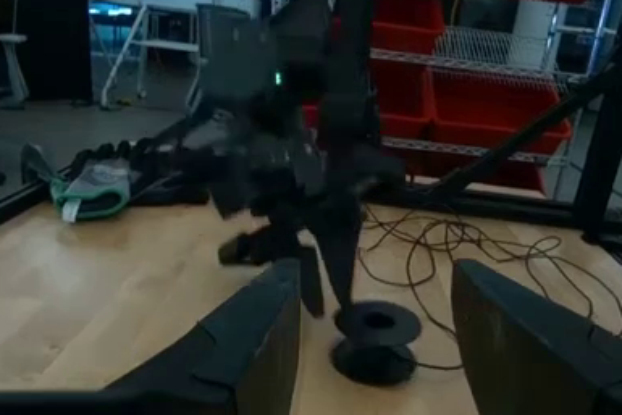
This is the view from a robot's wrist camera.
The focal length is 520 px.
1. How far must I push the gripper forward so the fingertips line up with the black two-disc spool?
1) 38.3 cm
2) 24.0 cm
2)
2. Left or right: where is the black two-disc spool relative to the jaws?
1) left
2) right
2)
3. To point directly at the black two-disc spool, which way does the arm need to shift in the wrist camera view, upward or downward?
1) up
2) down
2)
